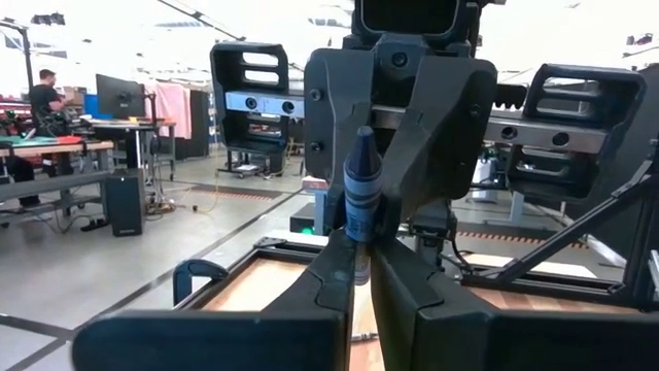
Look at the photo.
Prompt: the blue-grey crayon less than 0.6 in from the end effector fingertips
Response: No.

